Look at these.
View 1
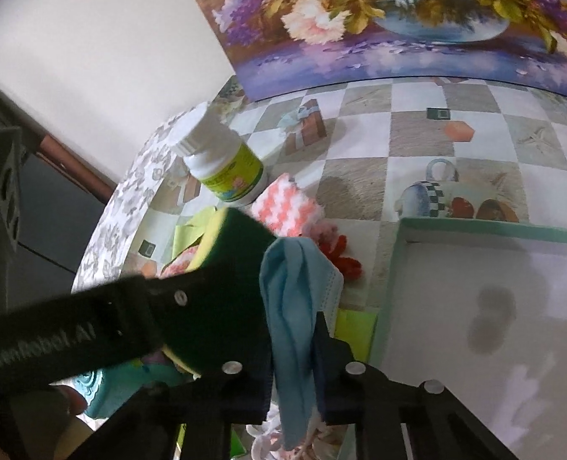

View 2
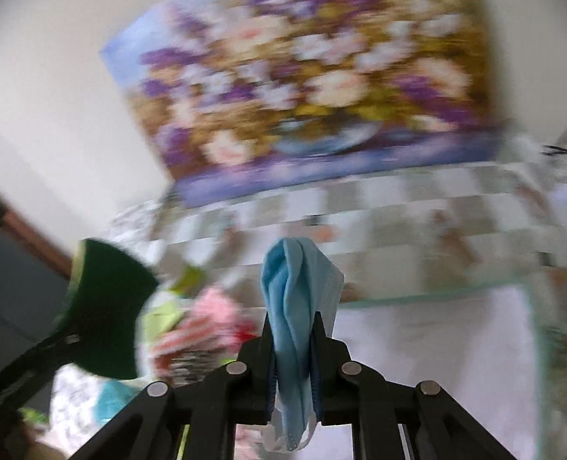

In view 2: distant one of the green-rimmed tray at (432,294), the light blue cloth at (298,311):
The green-rimmed tray.
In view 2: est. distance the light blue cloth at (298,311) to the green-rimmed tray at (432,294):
0.216 metres.
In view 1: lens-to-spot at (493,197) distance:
0.147 metres.
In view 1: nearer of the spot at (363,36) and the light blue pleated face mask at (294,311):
The light blue pleated face mask at (294,311).
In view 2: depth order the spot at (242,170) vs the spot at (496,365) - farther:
The spot at (242,170).
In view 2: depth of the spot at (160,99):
0.367 metres.
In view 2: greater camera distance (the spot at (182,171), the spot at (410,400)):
The spot at (182,171).
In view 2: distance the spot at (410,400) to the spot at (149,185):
0.703 metres.
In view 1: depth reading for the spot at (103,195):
1.198 metres.
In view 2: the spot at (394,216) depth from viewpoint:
0.323 metres.
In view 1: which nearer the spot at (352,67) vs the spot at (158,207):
The spot at (352,67).
